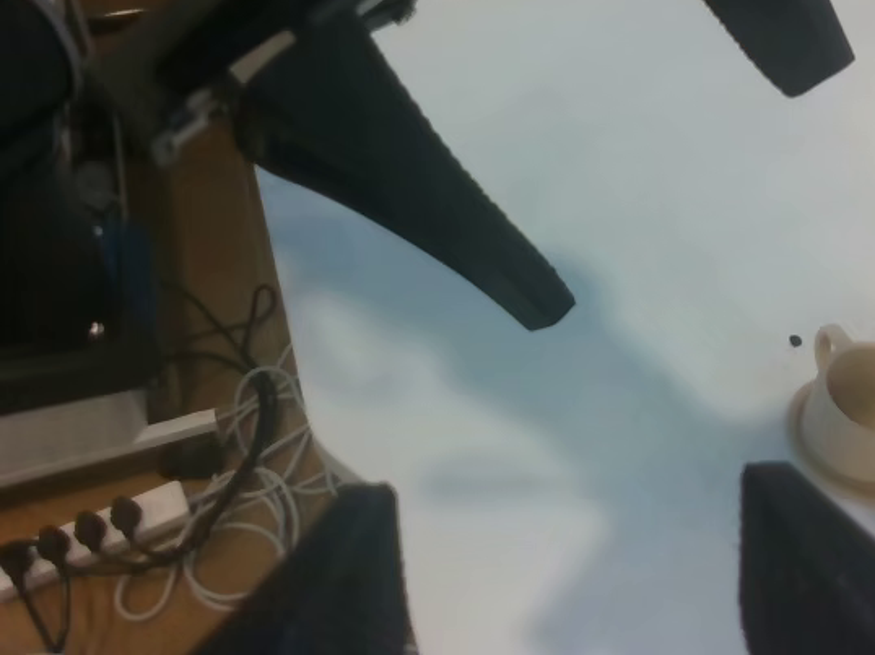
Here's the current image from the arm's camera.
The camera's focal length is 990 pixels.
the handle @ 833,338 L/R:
right
